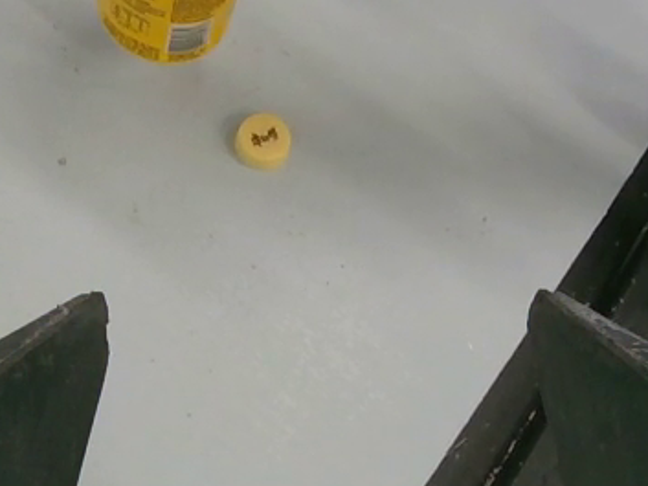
the yellow cap located at (261, 138), width
(Unit: m) Return JSON.

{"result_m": 0.030}

depth from camera for the yellow cap located at (261, 138)
(Unit: m) Return JSON.

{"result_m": 0.396}

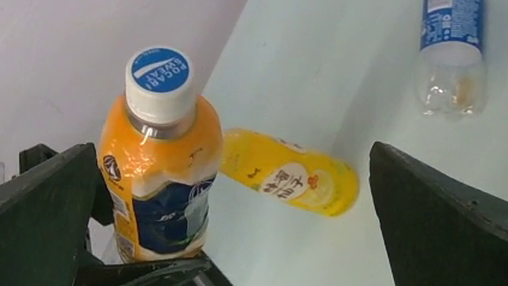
the pale whitish cap, width
(Unit: m) Return JSON.

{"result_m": 0.029}

depth from camera for the dark blue label located at (453, 3)
(Unit: m) Return JSON.

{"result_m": 0.475}

